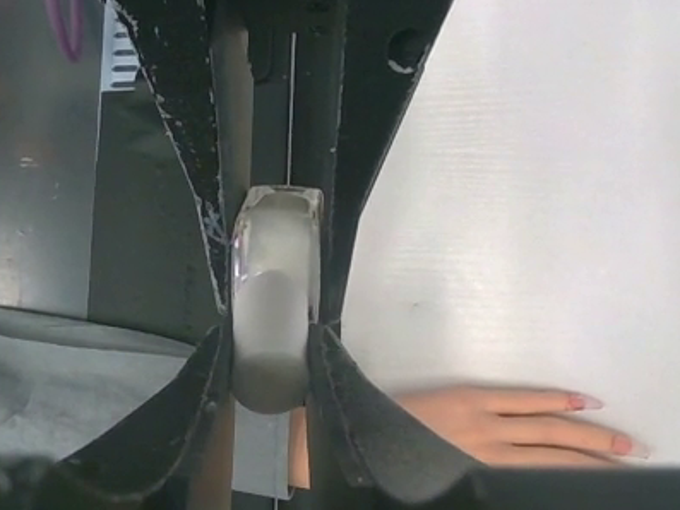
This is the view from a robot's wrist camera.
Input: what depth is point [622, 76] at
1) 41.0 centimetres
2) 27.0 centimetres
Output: 1)
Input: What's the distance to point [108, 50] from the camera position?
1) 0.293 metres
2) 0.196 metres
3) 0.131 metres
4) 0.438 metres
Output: 4)
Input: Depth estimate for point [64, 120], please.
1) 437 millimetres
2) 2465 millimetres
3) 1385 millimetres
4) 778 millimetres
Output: 1)
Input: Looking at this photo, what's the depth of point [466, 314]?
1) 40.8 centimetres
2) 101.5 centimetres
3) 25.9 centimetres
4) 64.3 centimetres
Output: 1)
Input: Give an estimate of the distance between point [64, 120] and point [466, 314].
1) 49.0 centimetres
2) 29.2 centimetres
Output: 2)
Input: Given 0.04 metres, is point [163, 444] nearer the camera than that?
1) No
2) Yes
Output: 1)
